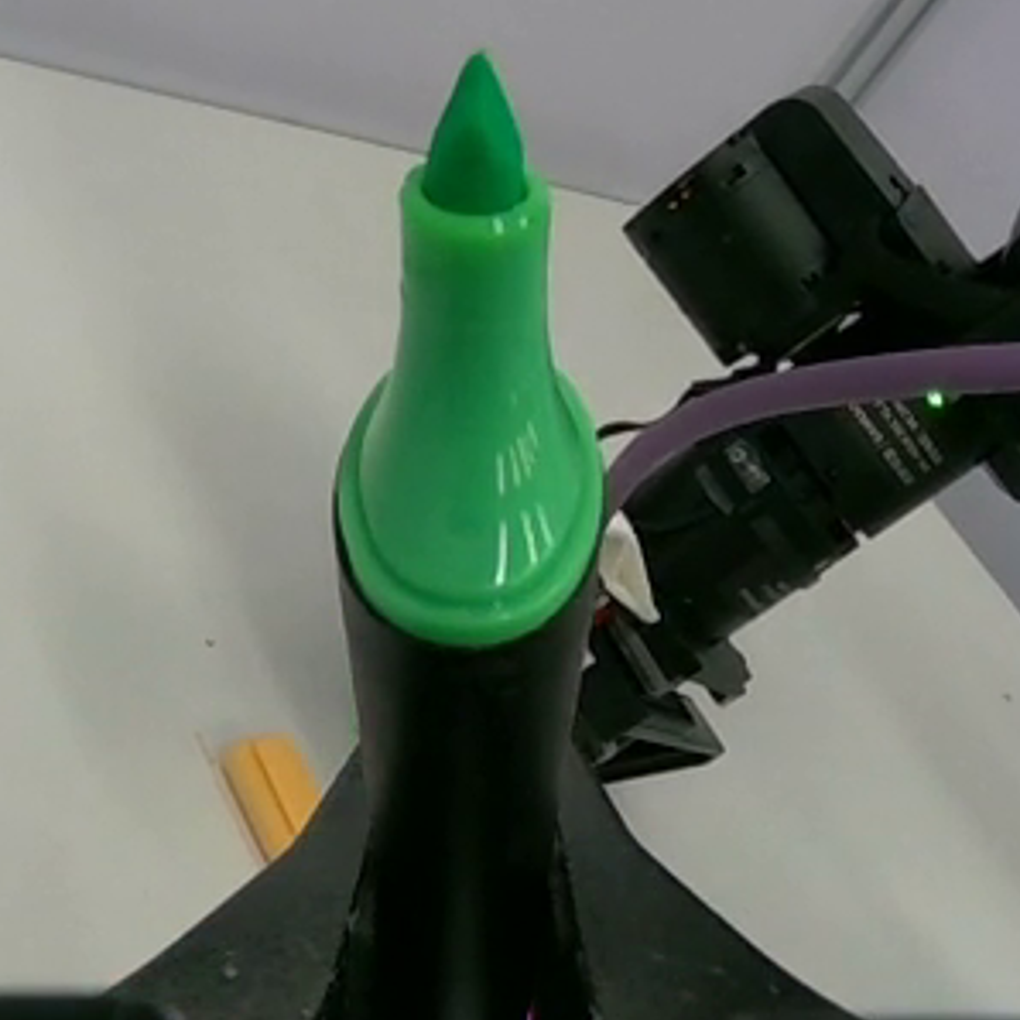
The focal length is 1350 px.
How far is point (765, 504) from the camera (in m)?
0.390
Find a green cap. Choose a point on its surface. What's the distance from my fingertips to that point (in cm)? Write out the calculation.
Where the fingertips would meet: at (463, 762), depth: about 14.9 cm
Green cap: at (470, 477), depth: about 7.6 cm
Ahead = object depth - fingertip depth = 7.6 - 14.9 = -7.3 cm
Right of the fingertips: about 0.1 cm
Down from the fingertips: about -2.5 cm
Total distance = sqrt(ahead^2 + right^2 + down^2) = sqrt((-7.3)^2 + 0.1^2 + (-2.5)^2) = 7.7 cm
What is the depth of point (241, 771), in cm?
42.2
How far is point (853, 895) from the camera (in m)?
0.556
